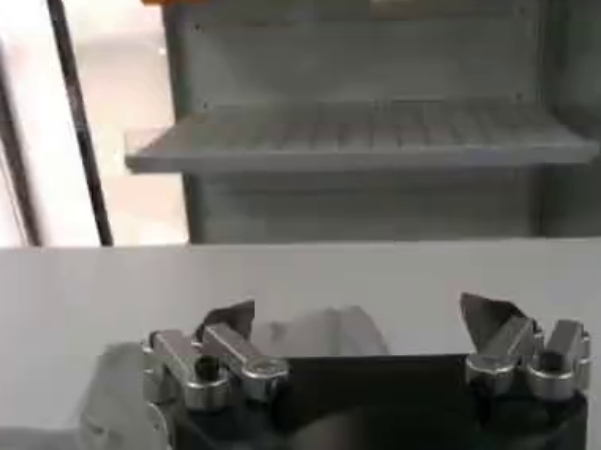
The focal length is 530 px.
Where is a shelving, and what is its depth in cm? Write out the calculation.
Position in the image: (426, 133)
Endpoints: (126, 142), (571, 131)
Apparent span = sqrt((571 - 126)**2 + (142 - 131)**2) = 445 px
True span ~ 93.1 cm
Distance from the camera = focal length * true span / apparent span = 530 * 93.1 / 445 = 110.9 cm
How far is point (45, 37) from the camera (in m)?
1.57
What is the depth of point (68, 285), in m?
0.43
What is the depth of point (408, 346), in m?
0.34
